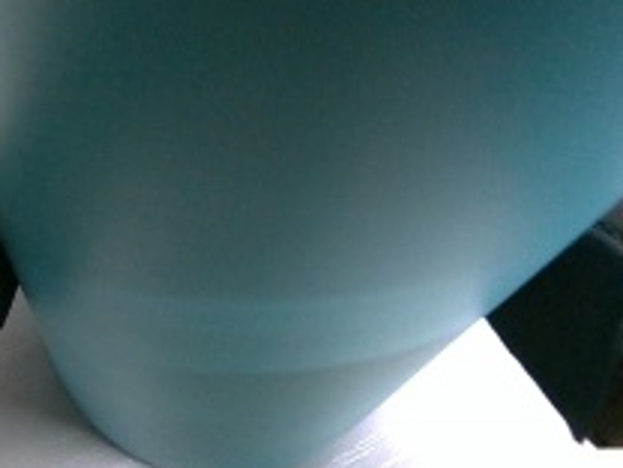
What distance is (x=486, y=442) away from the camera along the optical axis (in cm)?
13.0

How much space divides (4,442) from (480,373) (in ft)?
0.300

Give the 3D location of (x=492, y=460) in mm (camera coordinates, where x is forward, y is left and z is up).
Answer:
(128, -32, -41)

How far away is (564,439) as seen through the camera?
13.5cm

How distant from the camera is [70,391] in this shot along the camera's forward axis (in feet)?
0.358

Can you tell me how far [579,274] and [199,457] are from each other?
6.1 cm

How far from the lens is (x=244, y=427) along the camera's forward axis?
0.083 metres

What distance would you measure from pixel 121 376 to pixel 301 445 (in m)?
0.041

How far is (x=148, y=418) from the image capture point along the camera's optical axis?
8.2 centimetres

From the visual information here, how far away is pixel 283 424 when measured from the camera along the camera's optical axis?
3.69 inches

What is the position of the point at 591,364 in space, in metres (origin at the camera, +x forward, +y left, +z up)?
(0.087, -0.033, -0.016)

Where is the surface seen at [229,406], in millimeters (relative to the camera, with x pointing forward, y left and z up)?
(76, 10, -20)

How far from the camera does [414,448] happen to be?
0.411ft

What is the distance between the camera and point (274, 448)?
4.09 inches

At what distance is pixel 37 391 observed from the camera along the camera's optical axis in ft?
0.373
